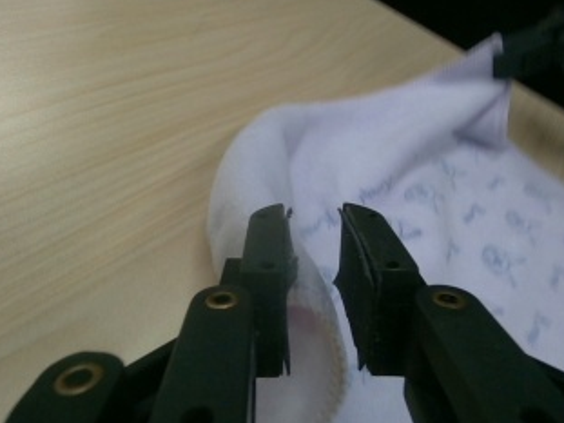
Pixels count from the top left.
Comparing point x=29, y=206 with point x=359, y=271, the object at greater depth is point x=29, y=206.
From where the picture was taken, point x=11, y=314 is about 134mm away.
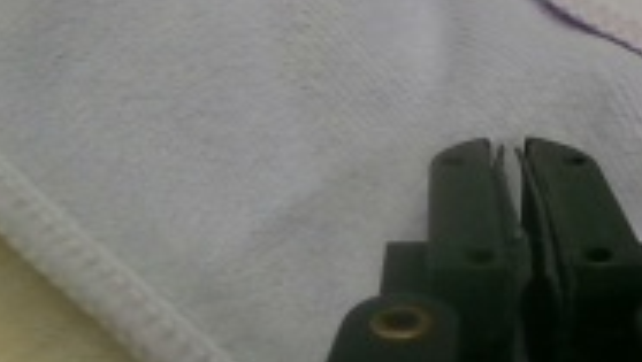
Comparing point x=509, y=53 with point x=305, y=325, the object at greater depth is point x=509, y=53.
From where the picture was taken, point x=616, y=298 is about 71mm away.
